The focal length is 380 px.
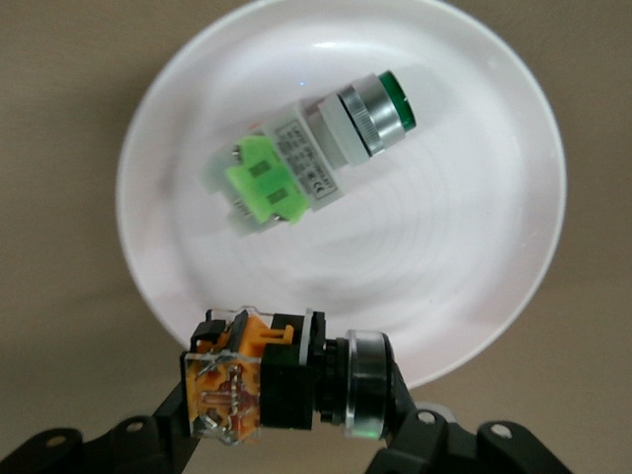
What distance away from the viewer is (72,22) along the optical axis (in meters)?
0.14

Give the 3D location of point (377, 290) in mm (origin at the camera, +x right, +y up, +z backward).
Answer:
(30, -26, -193)

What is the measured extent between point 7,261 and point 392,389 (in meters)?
0.19

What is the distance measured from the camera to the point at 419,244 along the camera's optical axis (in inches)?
7.20

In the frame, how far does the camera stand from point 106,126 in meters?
0.16

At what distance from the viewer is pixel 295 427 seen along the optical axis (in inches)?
4.69

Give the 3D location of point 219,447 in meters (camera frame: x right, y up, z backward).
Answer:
(-0.063, -0.134, -0.242)

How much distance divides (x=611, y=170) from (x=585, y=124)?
2.7cm

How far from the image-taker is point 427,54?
0.14m

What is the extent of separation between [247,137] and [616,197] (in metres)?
0.17

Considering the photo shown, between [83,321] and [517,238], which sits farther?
[83,321]

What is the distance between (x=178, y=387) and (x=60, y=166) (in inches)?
4.32

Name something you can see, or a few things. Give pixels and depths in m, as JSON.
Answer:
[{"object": "white plate", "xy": [464, 258], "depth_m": 0.185}, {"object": "orange switch", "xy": [268, 379], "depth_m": 0.115}]

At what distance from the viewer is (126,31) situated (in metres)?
0.14

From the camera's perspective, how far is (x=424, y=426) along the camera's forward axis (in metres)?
0.11

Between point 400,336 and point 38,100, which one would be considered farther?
point 400,336

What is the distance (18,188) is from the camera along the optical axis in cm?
16.9

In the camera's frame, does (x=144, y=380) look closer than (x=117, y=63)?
No
